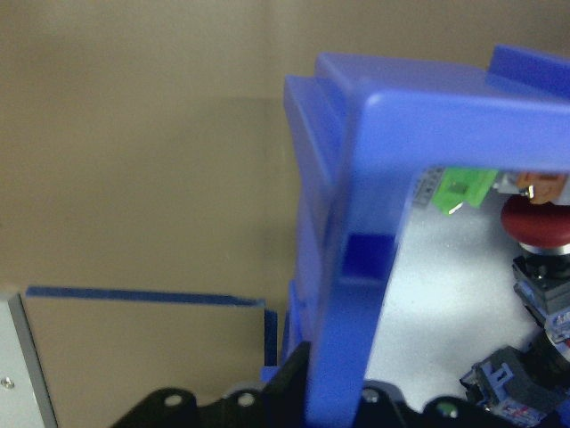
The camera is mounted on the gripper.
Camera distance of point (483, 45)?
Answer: Roughly 23.5 cm.
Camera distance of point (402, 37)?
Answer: Roughly 23.5 cm.
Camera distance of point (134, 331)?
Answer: Roughly 31.6 cm.
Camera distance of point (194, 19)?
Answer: Roughly 22.9 cm.
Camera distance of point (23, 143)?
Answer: Roughly 26.3 cm.
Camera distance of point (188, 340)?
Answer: Roughly 31.8 cm.
